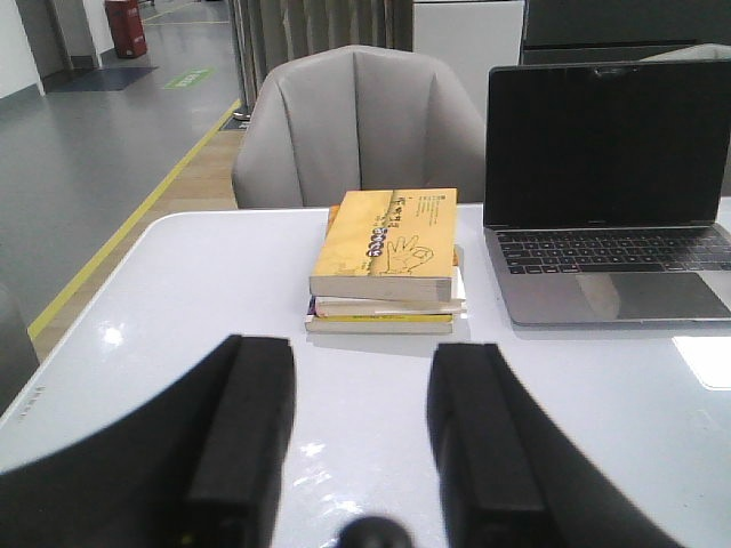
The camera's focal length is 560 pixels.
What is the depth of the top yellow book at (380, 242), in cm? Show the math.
Physical size ≈ 14.3 cm
Endpoints: (324, 241), (452, 245)
Size in the image = √((452 − 324)² + (245 − 241)²) = 128 px
Distance from the camera = focal length × physical size ÷ size in the image = 560 × 14.3 ÷ 128 = 62.6 cm
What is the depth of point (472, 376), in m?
0.100
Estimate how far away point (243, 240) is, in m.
0.776
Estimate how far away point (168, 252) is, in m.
0.754
